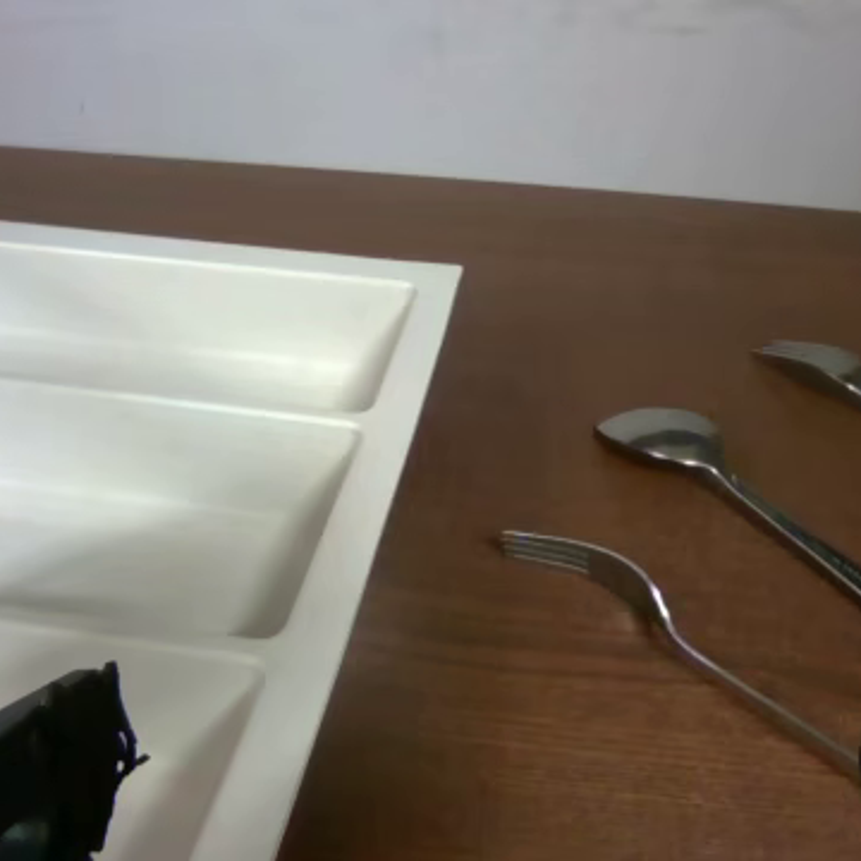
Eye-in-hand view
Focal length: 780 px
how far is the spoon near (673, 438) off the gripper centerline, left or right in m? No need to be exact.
Right by 0.08 meters
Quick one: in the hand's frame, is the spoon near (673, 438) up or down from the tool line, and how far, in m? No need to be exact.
Down by 0.08 meters
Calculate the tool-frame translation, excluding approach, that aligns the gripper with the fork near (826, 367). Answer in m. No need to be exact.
Right by 0.17 meters, then down by 0.07 meters
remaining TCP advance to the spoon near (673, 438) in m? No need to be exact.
0.25 meters
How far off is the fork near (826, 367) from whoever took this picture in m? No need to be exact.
0.40 meters
